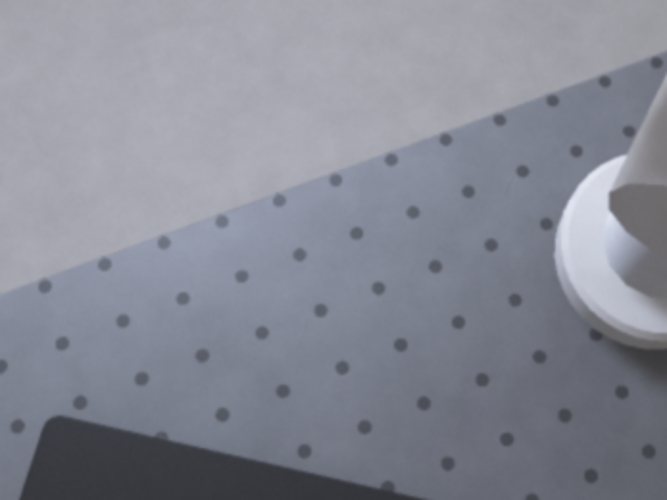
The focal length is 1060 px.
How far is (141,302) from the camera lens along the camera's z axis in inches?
26.47

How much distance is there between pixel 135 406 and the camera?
65.6cm

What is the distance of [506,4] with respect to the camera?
172.0cm

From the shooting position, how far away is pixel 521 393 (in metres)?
0.643

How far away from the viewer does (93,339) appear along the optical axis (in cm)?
66.8

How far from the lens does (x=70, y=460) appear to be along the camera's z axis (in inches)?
25.02

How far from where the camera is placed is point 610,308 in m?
0.618

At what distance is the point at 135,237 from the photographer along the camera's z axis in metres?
1.651

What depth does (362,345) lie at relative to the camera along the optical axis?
65.7cm
